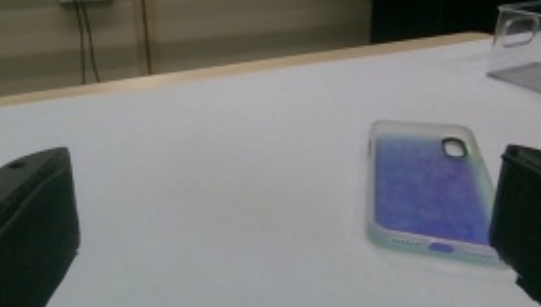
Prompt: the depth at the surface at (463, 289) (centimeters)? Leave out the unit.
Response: 22.4

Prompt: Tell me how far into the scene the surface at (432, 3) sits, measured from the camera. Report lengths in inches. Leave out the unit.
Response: 59.3

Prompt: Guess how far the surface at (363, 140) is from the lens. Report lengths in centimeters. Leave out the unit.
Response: 35.8

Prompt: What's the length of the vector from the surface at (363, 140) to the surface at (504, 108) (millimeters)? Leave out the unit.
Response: 157

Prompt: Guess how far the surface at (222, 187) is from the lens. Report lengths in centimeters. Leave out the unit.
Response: 29.3

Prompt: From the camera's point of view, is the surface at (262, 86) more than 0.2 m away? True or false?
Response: true

